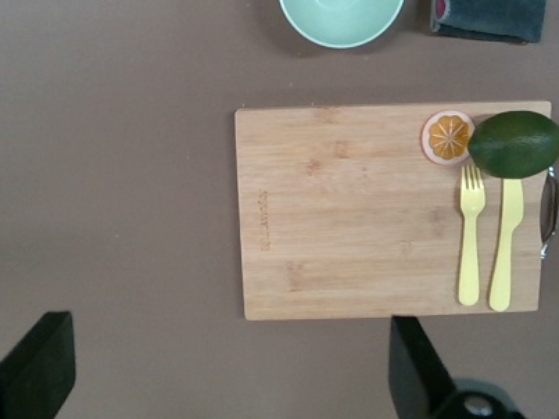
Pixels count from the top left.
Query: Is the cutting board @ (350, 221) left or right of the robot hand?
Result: Right
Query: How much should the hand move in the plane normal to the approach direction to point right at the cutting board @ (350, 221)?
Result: 99 millimetres right, 84 millimetres down
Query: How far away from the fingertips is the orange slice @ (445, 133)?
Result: About 441 millimetres
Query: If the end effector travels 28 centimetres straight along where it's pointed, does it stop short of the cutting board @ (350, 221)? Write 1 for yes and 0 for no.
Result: 1
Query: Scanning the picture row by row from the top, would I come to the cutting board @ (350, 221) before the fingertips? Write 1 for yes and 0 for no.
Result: 1
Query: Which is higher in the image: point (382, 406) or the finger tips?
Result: The finger tips
